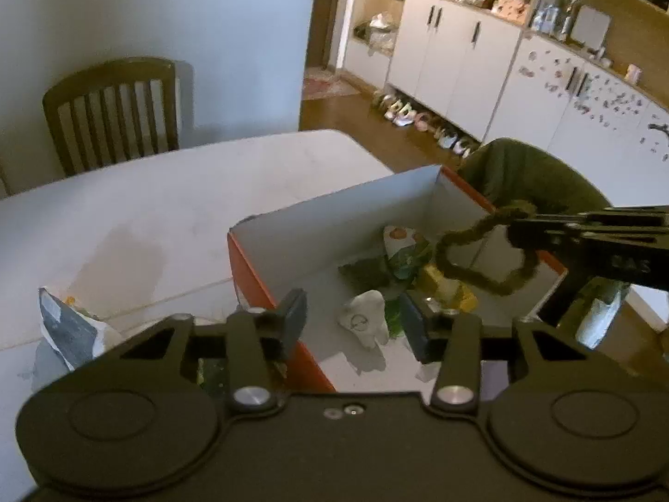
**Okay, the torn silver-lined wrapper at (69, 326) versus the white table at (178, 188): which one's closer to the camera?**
torn silver-lined wrapper

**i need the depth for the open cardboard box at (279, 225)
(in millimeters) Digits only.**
323

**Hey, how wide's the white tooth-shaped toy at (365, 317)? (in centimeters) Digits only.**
5.5

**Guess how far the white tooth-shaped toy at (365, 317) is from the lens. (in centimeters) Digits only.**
33.3

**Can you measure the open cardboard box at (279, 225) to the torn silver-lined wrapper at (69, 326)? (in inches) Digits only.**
9.5

